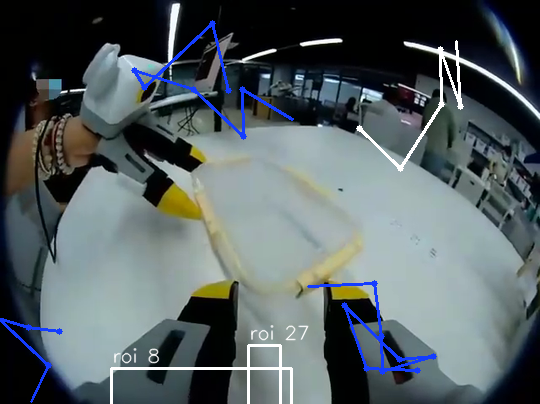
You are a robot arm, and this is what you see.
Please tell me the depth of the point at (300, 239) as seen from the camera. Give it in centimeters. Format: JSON {"estimate_cm": 20.8}
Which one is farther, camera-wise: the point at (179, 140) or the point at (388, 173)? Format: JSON {"estimate": "point at (388, 173)"}
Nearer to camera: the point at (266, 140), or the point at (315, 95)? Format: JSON {"estimate": "point at (266, 140)"}
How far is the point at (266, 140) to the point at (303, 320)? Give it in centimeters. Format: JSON {"estimate_cm": 51.1}
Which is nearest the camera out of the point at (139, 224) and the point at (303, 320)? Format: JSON {"estimate": "point at (303, 320)"}
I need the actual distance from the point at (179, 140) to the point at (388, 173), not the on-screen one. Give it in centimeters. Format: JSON {"estimate_cm": 51.6}
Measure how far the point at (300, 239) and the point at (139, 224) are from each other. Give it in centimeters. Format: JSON {"estimate_cm": 22.6}
